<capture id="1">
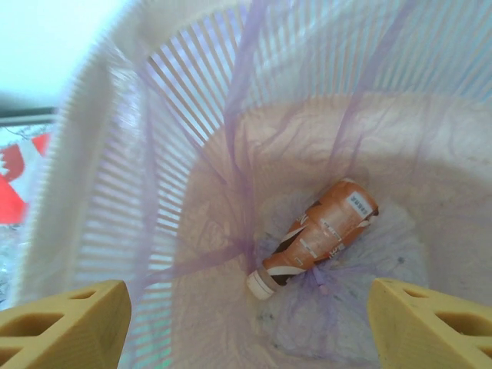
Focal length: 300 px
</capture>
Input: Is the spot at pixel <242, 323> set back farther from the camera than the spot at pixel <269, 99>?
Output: Yes
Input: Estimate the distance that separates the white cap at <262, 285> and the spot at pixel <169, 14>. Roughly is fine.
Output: 28 centimetres
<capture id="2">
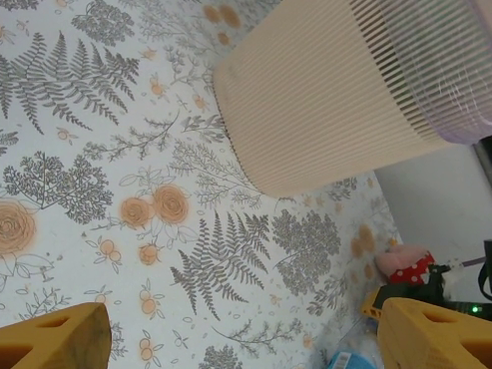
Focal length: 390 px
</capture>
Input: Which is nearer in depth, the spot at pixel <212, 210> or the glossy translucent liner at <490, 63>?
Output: The glossy translucent liner at <490, 63>
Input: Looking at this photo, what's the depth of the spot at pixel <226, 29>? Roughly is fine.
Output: 55 centimetres
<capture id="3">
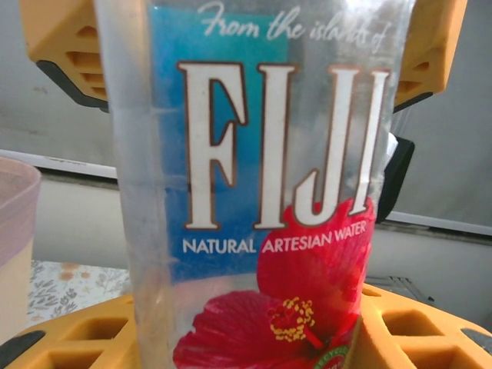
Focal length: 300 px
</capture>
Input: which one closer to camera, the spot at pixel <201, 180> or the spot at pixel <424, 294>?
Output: The spot at pixel <201, 180>
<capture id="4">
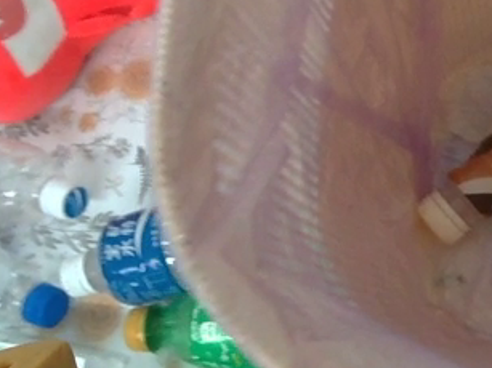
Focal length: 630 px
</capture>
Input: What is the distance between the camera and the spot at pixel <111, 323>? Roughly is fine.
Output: 49 centimetres
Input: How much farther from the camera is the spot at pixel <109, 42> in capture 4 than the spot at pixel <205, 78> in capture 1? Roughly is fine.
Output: 41 centimetres
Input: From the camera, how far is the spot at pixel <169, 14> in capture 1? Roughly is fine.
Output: 13 centimetres
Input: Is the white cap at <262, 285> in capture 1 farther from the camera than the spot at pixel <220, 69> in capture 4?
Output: Yes
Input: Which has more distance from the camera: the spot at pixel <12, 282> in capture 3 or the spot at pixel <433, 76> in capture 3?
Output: The spot at pixel <12, 282> in capture 3
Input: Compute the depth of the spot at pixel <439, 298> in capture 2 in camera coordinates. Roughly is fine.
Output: 46 centimetres
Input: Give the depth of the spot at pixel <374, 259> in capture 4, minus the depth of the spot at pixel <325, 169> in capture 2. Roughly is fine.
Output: -13 centimetres
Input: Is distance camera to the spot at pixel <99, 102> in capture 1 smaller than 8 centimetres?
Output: No
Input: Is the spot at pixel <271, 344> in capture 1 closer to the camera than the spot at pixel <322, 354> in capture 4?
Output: No
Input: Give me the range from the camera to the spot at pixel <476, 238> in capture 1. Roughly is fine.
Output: 25 centimetres
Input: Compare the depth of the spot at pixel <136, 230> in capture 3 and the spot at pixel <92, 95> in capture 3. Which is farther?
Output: The spot at pixel <92, 95> in capture 3
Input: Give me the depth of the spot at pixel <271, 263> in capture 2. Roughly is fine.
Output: 45 centimetres
